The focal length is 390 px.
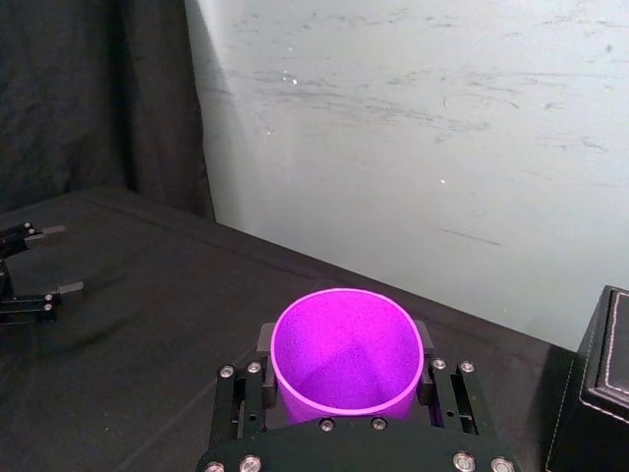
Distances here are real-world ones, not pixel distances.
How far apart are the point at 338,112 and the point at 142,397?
1.860 feet

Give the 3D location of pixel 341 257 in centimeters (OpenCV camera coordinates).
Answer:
(5.1, 3.3, 86.4)

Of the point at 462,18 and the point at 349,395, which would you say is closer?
the point at 349,395

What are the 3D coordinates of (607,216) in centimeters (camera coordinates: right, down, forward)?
(39.5, -3.5, 52.3)

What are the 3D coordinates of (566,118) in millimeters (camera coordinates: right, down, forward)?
(328, -164, 507)

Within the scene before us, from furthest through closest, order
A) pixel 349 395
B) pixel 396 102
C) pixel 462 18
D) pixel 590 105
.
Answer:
1. pixel 396 102
2. pixel 462 18
3. pixel 590 105
4. pixel 349 395

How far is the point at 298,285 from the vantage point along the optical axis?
0.478 m

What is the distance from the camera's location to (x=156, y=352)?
386mm

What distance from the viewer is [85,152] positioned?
2.435 ft

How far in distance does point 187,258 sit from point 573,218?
55.2 centimetres

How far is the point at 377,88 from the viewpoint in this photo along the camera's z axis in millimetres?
649

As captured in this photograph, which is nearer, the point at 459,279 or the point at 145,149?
the point at 459,279

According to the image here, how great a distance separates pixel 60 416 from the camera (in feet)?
1.064

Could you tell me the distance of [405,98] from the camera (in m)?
0.628

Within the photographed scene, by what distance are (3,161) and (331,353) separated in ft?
2.417

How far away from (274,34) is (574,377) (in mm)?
718

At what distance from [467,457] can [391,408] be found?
0.033m

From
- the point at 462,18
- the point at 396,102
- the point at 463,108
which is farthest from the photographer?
the point at 396,102

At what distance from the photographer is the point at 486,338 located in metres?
0.390

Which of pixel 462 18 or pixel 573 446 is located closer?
pixel 573 446

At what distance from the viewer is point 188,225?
0.625 m

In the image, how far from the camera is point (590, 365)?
0.788 ft

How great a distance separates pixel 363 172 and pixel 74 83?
21.43 inches
